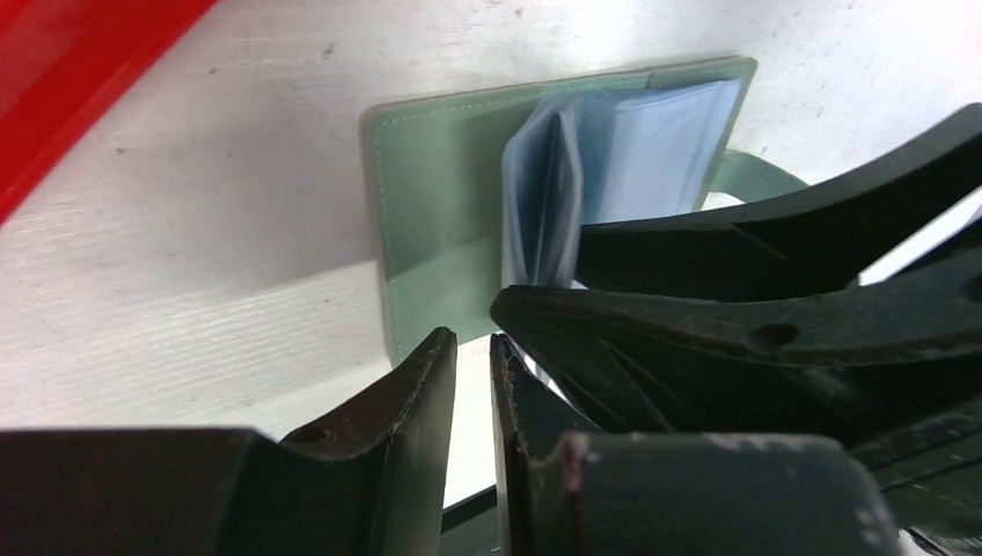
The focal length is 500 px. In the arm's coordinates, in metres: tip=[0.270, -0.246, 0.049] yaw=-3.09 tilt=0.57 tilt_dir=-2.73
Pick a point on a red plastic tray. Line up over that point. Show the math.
Red plastic tray: at (80, 45)
Where the gripper would land: (414, 266)
Error right in the picture ≈ -0.065 m
Error up in the picture ≈ 0.081 m
Picture right, in the arm's axes = (cos(yaw), sin(yaw)) = (cos(-3.09), sin(-3.09)) = (-0.999, -0.052)
Picture up, in the arm's axes = (-sin(yaw), cos(yaw)) = (0.052, -0.999)
Move = error right × picture right + error up × picture up = -0.065 × (-0.999, -0.052) + 0.081 × (0.052, -0.999) = (0.069, -0.078) m
Goal = tip + move = (0.270, -0.246) + (0.069, -0.078) = (0.339, -0.324) m
Length of the move = √(0.069² + (-0.078)²) = 0.104 m
Already lined up (within 0.02 m)? 0.104 ≥ 0.02, so no
